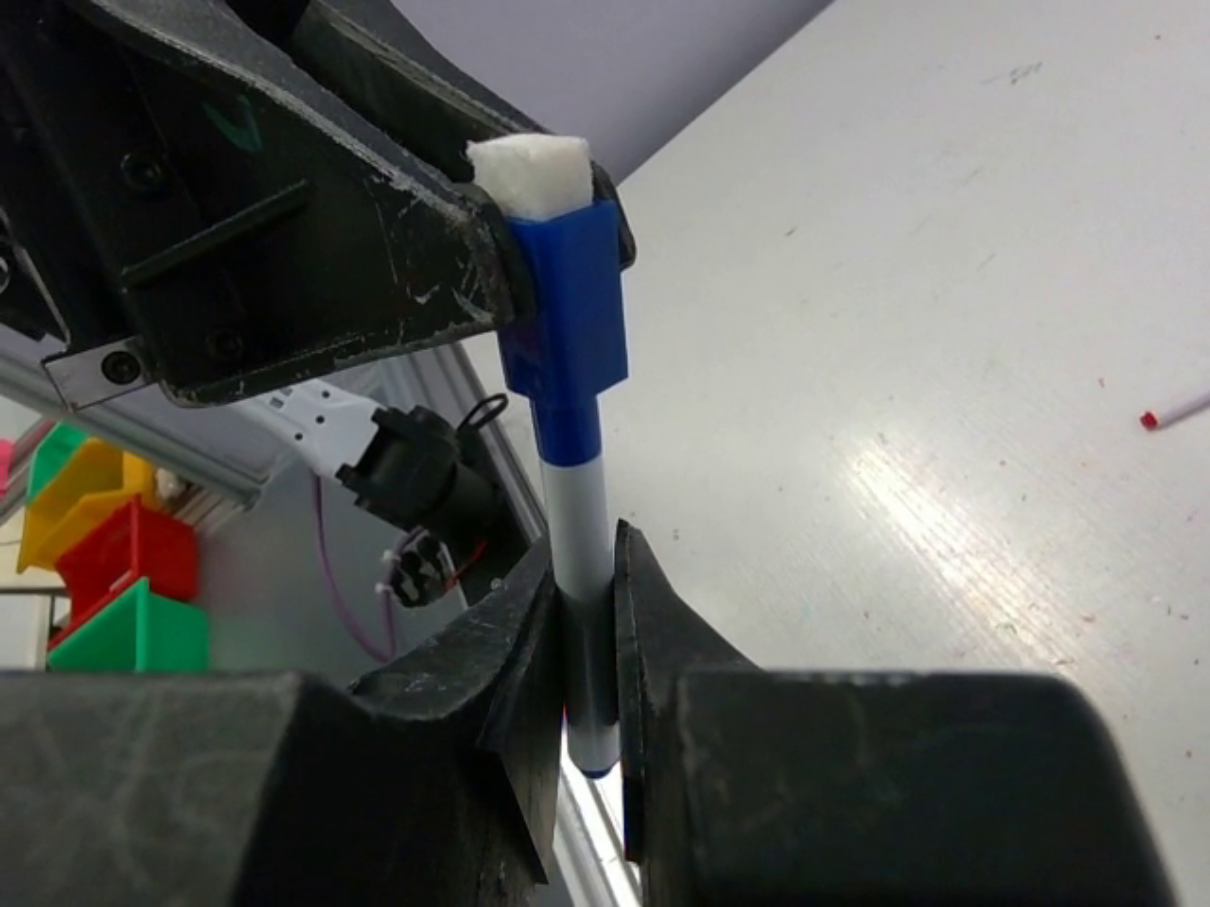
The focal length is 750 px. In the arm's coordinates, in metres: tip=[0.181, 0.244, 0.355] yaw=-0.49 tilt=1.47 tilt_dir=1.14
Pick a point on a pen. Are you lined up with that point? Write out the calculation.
Pen: pixel (581, 511)
Spot straight below the gripper: (593, 541)
Offset right in the image ≈ 0.021 m
Offset up in the image ≈ -0.016 m (measured in the arm's xy plane; from this camera angle, the point appears above the landing spot)
Image right, in the arm's axes = (cos(yaw), sin(yaw)) = (cos(-0.49), sin(-0.49)) = (0.882, -0.471)
Image up, in the arm's axes = (-sin(yaw), cos(yaw)) = (0.471, 0.882)
Move = offset right × image right + offset up × image up = 0.021 × (0.882, -0.471) + (-0.016) × (0.471, 0.882) = (0.011, -0.024) m
New position = tip + move = (0.181, 0.244) + (0.011, -0.024) = (0.192, 0.220) m
Length of the move = √(0.011² + (-0.024)²) = 0.026 m
Lined up (within 0.02 m)? 0.026 ≥ 0.02, so no
